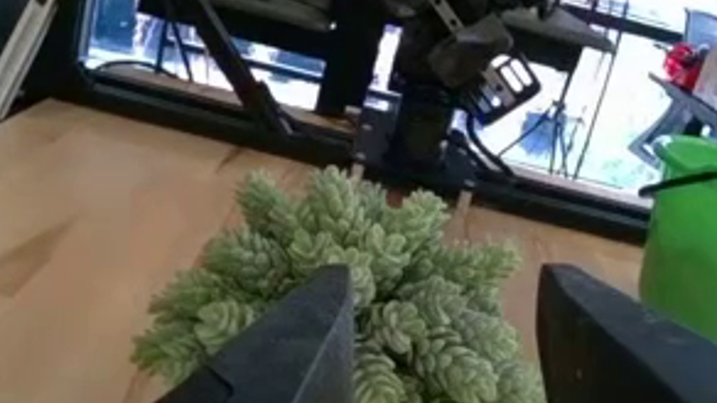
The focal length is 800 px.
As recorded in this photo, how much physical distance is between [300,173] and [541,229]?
23.7cm

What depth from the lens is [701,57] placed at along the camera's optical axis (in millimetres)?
2681

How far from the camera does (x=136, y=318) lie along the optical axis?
0.46 m

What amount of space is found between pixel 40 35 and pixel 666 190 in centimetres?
55.1

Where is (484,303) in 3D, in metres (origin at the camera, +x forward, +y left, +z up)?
(0.315, -0.050, -0.040)

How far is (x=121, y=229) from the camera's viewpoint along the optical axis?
55.3 centimetres

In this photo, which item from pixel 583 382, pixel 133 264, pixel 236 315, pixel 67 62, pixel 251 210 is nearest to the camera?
pixel 583 382

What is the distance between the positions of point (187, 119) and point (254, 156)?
7.9 centimetres

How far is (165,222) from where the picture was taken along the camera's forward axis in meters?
0.58

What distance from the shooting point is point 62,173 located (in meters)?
0.62

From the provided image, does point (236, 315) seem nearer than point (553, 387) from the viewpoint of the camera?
No

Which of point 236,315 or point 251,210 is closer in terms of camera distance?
point 236,315

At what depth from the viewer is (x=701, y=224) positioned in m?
0.55

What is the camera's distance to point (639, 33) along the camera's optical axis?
3.59 m

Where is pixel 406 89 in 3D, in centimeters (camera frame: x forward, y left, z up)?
(75.6, -4.6, 10.7)

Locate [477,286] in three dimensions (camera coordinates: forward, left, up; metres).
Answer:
(0.321, -0.048, -0.034)

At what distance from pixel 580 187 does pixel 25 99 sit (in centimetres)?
57.2

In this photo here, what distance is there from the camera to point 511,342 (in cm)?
29.5

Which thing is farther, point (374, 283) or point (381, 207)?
point (381, 207)

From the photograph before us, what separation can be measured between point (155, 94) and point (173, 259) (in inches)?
12.63

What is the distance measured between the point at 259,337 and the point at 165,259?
1.527ft

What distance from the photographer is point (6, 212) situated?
1.758 ft

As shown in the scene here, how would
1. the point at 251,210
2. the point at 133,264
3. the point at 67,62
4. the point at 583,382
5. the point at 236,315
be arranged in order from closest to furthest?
the point at 583,382
the point at 236,315
the point at 251,210
the point at 133,264
the point at 67,62
